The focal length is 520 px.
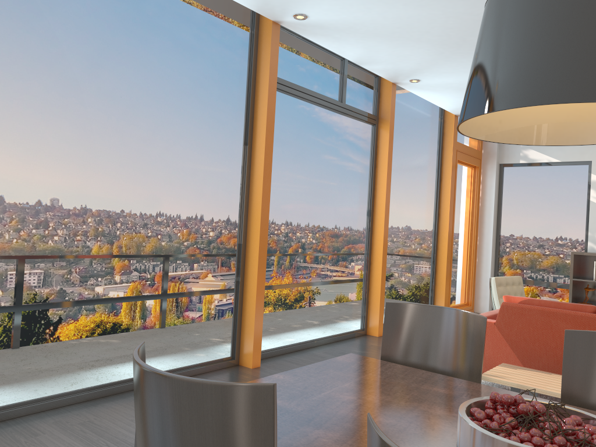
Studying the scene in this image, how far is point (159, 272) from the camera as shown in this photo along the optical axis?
13.3 ft

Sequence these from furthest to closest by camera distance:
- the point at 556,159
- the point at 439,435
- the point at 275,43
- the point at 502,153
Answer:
the point at 502,153 → the point at 556,159 → the point at 275,43 → the point at 439,435

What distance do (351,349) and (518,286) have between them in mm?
2395

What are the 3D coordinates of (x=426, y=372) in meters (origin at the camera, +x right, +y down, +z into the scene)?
(0.54, 0.65, 2.18)

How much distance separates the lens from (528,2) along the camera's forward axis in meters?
1.24

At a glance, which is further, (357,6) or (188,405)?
(357,6)

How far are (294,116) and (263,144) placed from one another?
2.48 feet

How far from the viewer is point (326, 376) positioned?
2.05m

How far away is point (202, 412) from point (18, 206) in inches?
106

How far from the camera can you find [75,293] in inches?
139

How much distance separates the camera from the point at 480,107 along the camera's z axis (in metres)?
1.30

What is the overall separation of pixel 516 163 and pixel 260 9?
19.5 ft

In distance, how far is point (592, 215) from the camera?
7941 mm

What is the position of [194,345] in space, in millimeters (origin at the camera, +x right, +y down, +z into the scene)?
(-873, 1068, 4361)

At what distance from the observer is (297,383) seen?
1924 mm

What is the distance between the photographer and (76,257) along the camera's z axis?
11.6ft

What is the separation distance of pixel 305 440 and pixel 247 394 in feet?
1.45

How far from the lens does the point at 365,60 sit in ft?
18.5

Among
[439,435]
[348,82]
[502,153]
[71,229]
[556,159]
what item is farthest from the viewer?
[502,153]

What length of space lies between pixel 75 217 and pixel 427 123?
218 inches

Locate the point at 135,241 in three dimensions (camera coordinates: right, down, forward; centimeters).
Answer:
(-122, 17, 388)

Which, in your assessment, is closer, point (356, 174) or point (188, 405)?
point (188, 405)

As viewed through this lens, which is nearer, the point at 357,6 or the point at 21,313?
the point at 21,313
